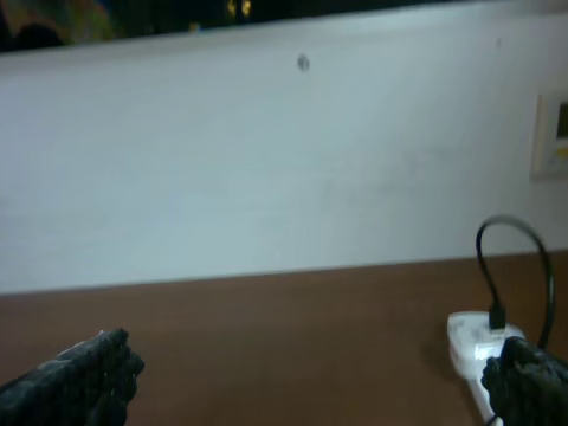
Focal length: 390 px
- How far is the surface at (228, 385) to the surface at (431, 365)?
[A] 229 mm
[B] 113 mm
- [A] 229 mm
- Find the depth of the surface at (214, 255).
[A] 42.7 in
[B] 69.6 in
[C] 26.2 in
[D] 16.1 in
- [C] 26.2 in
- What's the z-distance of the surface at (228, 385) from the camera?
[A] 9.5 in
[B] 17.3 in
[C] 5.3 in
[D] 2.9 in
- [B] 17.3 in
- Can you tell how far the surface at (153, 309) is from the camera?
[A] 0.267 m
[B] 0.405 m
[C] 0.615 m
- [C] 0.615 m
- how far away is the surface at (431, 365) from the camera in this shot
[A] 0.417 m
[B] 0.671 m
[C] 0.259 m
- [A] 0.417 m
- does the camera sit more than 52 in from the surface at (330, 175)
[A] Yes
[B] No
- [B] No
